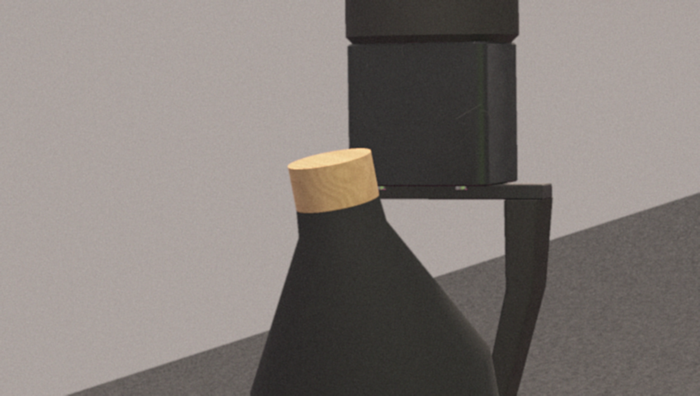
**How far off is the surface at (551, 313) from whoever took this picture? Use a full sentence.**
The photo places the surface at (551, 313) at a depth of 541.8 cm.

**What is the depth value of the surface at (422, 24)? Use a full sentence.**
The surface at (422, 24) appears at a camera distance of 97.2 cm.

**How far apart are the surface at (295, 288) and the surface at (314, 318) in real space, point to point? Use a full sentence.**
Taking depth into account, the surface at (295, 288) and the surface at (314, 318) are 1.6 cm apart.

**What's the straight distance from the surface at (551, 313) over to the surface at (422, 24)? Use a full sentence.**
The 3D distance between the surface at (551, 313) and the surface at (422, 24) comes to 447.6 cm.

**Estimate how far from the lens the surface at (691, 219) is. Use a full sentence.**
Measured from the camera, the surface at (691, 219) is 611.8 cm away.

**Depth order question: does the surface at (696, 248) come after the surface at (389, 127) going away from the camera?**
yes

